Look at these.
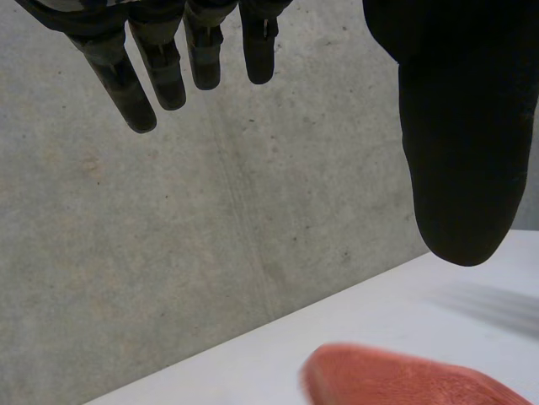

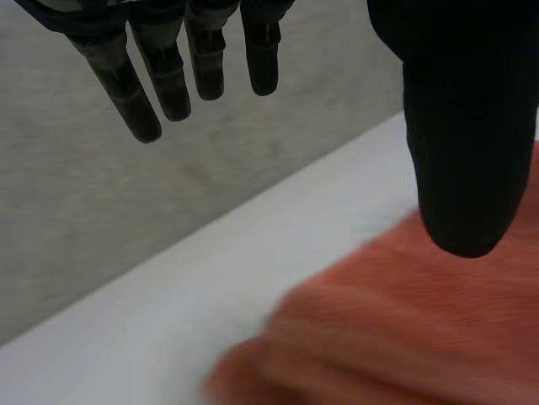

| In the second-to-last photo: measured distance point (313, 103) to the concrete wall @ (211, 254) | 40.7 cm |
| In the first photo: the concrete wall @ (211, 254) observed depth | 67.5 cm |
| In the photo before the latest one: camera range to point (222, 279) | 68.1 cm |
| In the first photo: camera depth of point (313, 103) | 75.8 cm |
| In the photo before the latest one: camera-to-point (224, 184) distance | 68.6 cm |
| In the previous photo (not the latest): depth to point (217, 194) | 68.1 cm |
